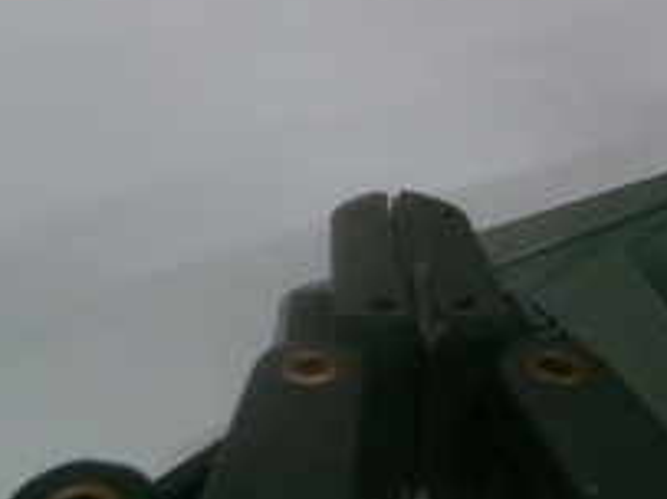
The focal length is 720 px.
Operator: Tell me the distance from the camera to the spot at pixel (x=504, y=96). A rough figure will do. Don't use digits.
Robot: Two hundred seventy-nine millimetres.
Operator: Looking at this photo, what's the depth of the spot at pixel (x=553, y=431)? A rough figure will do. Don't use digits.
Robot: Sixty-three millimetres.
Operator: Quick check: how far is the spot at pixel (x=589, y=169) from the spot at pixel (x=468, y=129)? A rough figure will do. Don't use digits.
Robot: Fifty-three millimetres.
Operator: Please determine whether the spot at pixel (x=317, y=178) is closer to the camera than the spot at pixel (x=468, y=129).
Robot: Yes.
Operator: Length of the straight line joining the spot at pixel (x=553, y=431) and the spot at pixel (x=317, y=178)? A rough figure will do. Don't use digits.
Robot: One hundred sixty millimetres.
